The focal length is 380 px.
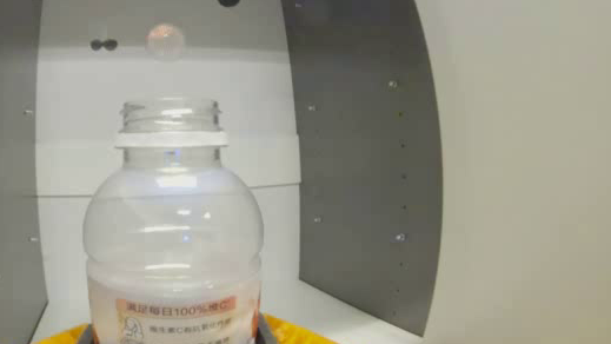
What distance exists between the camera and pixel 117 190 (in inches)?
4.25

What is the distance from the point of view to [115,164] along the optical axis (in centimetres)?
42.0

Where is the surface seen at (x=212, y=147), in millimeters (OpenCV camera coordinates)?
(-30, -9, 119)

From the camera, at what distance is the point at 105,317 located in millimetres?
103

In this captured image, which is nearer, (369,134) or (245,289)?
(245,289)

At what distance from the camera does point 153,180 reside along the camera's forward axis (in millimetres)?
109

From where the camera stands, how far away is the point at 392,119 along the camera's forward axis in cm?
36.6

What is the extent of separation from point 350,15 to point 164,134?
1.165 feet

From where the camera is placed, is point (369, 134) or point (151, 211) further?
point (369, 134)

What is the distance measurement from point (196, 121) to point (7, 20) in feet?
0.956

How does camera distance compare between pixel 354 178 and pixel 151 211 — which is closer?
pixel 151 211

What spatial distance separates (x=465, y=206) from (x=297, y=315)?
0.819ft

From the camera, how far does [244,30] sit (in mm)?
513

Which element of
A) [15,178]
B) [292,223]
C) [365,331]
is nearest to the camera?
[15,178]

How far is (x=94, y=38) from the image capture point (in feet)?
1.320

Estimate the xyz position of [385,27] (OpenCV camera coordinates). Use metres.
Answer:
(0.090, -0.154, 0.349)

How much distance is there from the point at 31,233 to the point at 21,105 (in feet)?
0.549

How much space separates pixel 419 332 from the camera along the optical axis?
33.4cm

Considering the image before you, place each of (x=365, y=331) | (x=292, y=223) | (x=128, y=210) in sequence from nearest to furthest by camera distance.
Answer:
(x=128, y=210) → (x=365, y=331) → (x=292, y=223)

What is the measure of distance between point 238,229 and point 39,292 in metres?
0.381

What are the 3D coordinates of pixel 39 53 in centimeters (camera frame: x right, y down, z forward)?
(-32.9, -17.0, 36.4)

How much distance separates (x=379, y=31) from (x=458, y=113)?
0.138m

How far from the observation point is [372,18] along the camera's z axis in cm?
36.3
